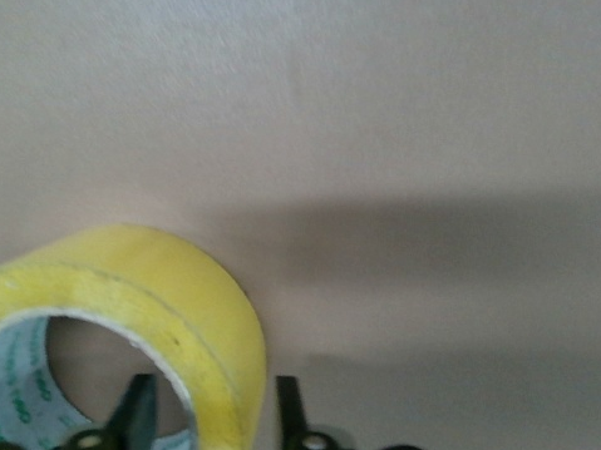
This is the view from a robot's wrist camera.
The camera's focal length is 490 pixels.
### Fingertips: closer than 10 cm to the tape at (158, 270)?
Yes.

